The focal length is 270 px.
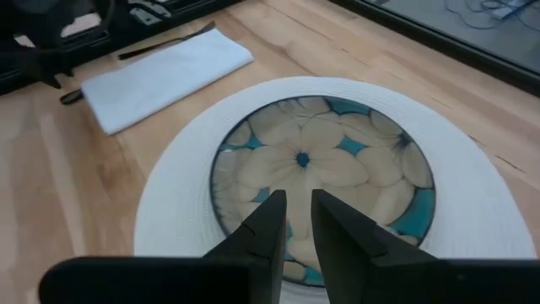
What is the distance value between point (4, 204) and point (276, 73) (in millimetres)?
367

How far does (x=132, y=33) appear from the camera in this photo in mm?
480

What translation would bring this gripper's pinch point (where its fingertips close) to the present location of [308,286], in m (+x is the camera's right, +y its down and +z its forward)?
(0.018, 0.084, 0.102)

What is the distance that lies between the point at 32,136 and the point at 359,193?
1.383 ft

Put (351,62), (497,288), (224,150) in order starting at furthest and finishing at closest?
1. (351,62)
2. (224,150)
3. (497,288)

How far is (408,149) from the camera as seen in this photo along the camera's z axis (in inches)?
11.06

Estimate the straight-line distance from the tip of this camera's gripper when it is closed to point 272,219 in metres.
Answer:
0.034

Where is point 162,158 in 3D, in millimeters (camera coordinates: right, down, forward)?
(-129, 5, 324)

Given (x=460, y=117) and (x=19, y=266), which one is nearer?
(x=19, y=266)

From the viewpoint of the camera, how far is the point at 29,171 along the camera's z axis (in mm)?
326

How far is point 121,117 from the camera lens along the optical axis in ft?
1.186

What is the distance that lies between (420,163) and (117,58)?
19.07 inches

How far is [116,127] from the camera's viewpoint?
352 millimetres

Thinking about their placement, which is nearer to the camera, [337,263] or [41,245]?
[337,263]

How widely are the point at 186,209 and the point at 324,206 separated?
224mm

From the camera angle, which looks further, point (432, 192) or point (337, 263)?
point (432, 192)

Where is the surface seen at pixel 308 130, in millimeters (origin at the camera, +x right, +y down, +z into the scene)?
(43, -28, 322)

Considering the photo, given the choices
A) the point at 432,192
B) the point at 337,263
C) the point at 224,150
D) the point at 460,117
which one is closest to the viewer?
the point at 337,263

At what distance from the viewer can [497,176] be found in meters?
0.283

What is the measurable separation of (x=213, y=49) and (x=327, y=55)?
18.6 centimetres

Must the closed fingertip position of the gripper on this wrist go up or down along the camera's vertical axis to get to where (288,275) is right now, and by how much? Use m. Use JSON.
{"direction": "down", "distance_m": 0.077}

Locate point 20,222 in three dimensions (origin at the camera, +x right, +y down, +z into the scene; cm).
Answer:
(-26.4, 7.2, 28.6)

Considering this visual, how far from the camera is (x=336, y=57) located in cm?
42.5

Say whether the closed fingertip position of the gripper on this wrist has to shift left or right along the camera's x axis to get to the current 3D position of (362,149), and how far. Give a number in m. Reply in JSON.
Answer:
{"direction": "right", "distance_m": 0.089}

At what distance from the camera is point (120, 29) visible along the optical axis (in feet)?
1.533

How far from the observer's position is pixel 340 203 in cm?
9.0

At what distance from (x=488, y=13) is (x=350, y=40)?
2.330m
